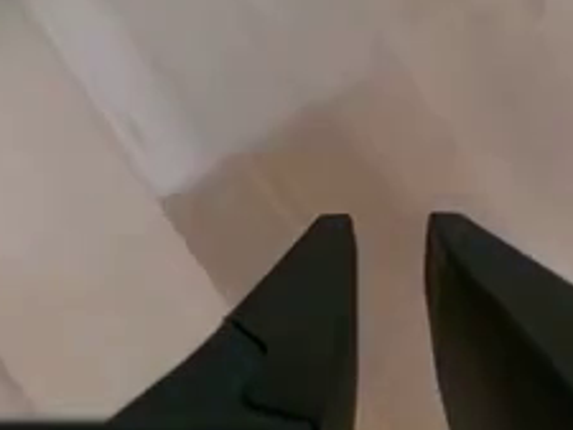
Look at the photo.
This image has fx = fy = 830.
**Question:** How far away from the viewer does point (421,352) sit (centimeters)?
**Answer:** 13.6

**Question:** What distance separates point (515,209) from the camera (centimeters)?
**Answer:** 12.8

**Question:** I need the actual distance from point (508,159) to point (421,352), not the on-screen one. Use centimeters.
**Answer:** 3.5

**Question:** Checking: how far is point (235,321) from my camera right now (centimeters)?
**Answer:** 7.5

**Question:** What's the depth to point (508,159) (centimeters)?
**Answer:** 12.6

**Question:** In three-dimensional space, how far apart are point (444,26) and point (380,57) (centimeters)?
**Answer:** 1.1

**Question:** how far away is point (515,209) from point (87,100)
Use centimeters.
**Answer:** 6.9

**Question:** how far away is point (444,26) from the camera in this shot
Use centimeters.
**Answer:** 12.1

